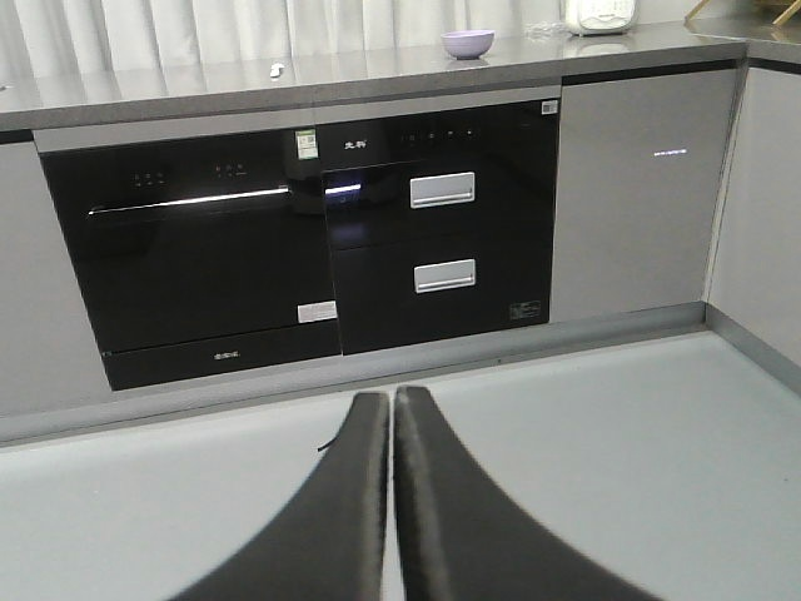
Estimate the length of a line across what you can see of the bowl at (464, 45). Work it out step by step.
Real size ~ 10.8 cm
Edges: (444, 45), (489, 45)
Size in pixels = 489 - 444 = 45 px
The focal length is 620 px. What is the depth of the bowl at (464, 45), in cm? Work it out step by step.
Depth = focal length * real size / size in pixels = 620 * 10.8 / 45 = 148.8 cm
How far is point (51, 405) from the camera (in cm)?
154.4
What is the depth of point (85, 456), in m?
1.514
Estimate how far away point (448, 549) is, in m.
0.068
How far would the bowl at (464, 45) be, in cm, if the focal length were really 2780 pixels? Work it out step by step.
Depth = focal length * real size / size in pixels = 2780 * 10.8 / 45 = 667.2 cm
